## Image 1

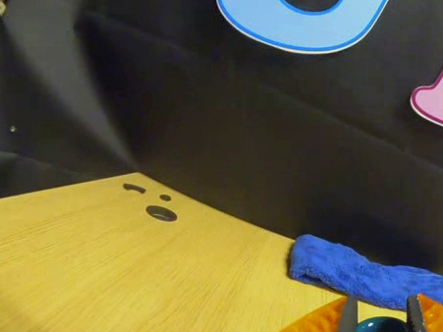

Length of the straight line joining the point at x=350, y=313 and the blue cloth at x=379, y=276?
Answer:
about 42.7 centimeters
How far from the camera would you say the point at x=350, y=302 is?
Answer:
about 12.5 centimeters
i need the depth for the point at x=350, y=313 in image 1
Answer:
about 11.5 centimeters
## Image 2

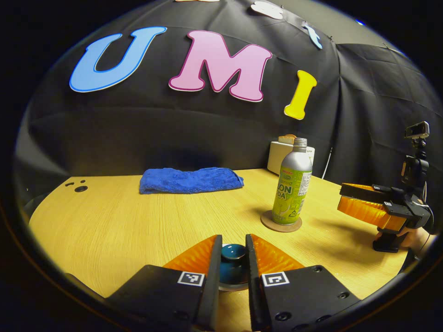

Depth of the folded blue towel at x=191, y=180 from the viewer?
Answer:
about 47.7 centimeters
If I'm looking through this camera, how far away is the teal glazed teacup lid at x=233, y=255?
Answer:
about 10.5 centimeters
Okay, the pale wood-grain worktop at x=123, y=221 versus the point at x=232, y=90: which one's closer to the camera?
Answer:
the pale wood-grain worktop at x=123, y=221
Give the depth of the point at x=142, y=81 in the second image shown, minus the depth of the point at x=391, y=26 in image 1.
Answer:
-7.3 centimeters
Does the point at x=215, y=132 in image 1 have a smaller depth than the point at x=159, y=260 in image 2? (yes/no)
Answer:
no
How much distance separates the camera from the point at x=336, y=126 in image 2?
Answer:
about 68.1 centimeters
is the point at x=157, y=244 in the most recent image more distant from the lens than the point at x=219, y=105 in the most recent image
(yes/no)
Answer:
no
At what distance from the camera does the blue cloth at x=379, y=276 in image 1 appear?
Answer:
about 45.9 centimeters
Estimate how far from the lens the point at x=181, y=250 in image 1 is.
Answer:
about 45.0 centimeters
